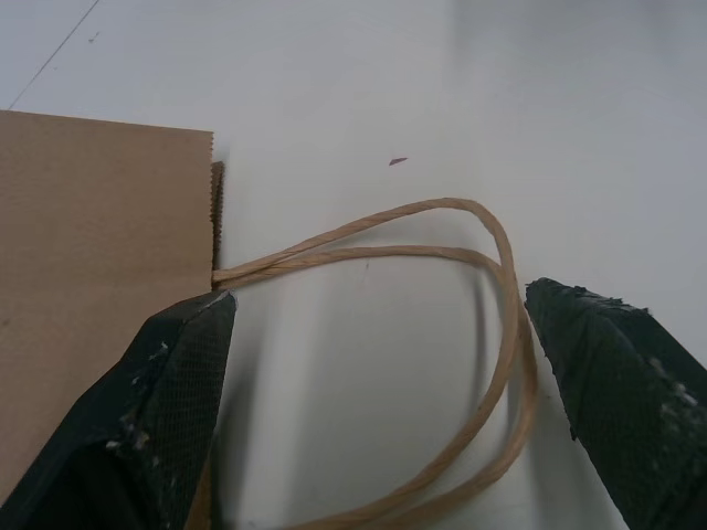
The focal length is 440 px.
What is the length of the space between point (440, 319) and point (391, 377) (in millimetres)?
20

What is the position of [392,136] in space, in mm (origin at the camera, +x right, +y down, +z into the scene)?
(14, -48, 160)

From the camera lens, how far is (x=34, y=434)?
96 millimetres

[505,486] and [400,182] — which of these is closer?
[505,486]

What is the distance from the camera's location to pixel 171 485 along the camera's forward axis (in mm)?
66

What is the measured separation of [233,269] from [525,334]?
0.08 metres

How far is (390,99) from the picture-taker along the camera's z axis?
0.17 meters

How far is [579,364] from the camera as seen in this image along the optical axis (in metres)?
0.08

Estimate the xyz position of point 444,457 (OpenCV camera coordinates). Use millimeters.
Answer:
(20, 42, 95)

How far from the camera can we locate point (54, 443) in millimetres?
56

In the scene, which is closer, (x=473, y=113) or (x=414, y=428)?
(x=414, y=428)

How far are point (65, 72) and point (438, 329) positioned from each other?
0.24 metres

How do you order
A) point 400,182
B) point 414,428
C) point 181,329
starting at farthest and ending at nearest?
point 400,182, point 414,428, point 181,329

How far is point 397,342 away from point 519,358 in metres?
0.03

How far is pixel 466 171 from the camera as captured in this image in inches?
5.68

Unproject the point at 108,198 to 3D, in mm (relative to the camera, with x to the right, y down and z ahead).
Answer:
(-71, -20, 125)

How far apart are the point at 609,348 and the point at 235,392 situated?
89 mm

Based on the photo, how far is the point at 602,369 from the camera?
74mm

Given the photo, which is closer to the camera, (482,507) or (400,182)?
(482,507)

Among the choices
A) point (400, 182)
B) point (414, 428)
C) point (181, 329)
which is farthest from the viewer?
point (400, 182)

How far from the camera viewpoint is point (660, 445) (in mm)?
62

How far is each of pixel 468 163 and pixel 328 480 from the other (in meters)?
0.11

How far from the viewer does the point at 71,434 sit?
56 mm
